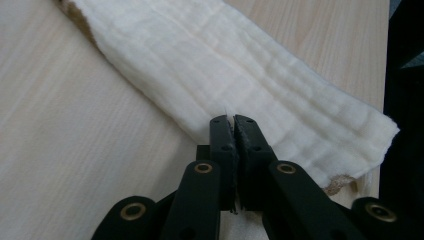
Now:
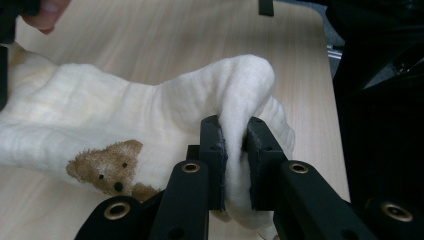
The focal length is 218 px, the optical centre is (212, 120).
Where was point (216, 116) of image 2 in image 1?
moved
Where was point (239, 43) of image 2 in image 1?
out of view
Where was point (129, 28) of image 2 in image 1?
out of view
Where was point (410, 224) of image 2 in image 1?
on the gripper
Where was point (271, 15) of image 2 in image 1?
out of view
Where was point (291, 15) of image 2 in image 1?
out of view
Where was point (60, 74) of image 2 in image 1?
out of view
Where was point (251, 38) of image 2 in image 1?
out of view
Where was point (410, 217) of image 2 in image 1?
on the gripper
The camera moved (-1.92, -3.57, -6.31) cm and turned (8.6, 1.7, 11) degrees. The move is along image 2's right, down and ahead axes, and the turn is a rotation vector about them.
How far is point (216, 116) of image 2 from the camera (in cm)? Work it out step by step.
Match in image 1: it moved, so can't triangulate
Depth by eye ≈ 10.4 cm
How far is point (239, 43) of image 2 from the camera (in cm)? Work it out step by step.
Match in image 1: out of view, so can't triangulate
Depth by eye ≈ 26.8 cm
